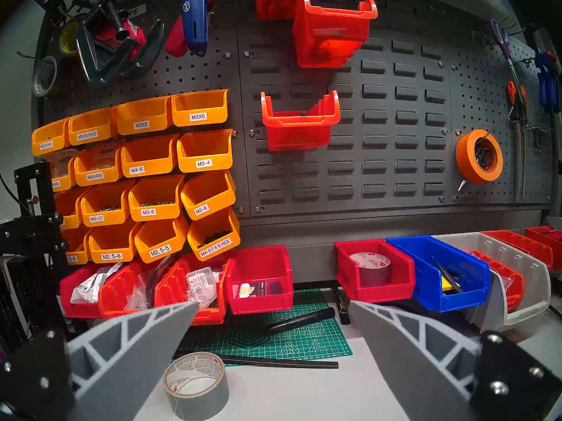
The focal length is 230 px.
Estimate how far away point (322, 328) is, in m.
0.47
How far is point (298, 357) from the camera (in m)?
0.40
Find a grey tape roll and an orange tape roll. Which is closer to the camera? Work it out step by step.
Grey tape roll: at (194, 381), depth ≈ 34.5 cm
Orange tape roll: at (472, 171), depth ≈ 43.3 cm
Depths: 34.5 < 43.3
Answer: grey tape roll
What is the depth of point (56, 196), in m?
0.42
